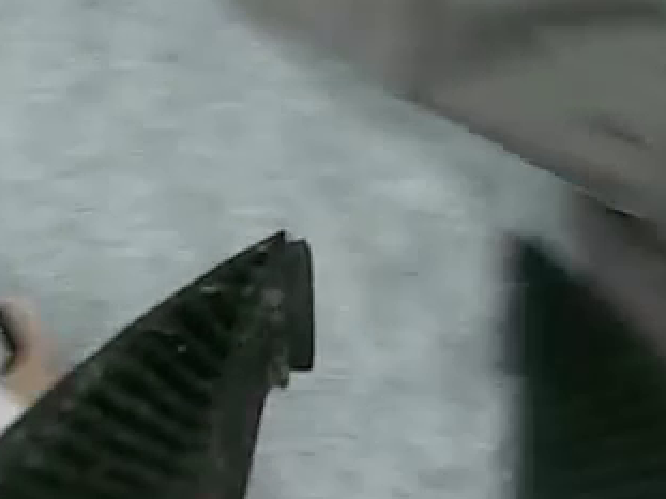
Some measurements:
Question: The spot at pixel [116, 43] and the spot at pixel [450, 101]: distance? I need it in m. Return JSON.
Answer: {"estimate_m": 0.082}

Question: The spot at pixel [572, 67] and the spot at pixel [371, 382]: distance? I need it in m. Return JSON.
Answer: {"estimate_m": 0.103}

Question: The spot at pixel [168, 427] and the spot at pixel [611, 5]: distance? I need it in m. Return JSON.
Answer: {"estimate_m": 0.169}

Question: i need the depth for the spot at pixel [358, 450]
I need it in m. Return JSON.
Answer: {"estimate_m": 0.286}

Question: Going by depth from the camera, is the spot at pixel [371, 382] the nearer one relative to the spot at pixel [572, 67]? Return JSON.
Answer: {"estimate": false}

Question: Okay, the spot at pixel [116, 43] versus the spot at pixel [168, 427]: which one's closer to the camera? Return JSON.
Answer: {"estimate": "spot at pixel [168, 427]"}

Question: Estimate the distance between the camera and the spot at pixel [611, 5]. I need it in m. Return JSON.
Answer: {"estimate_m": 0.227}

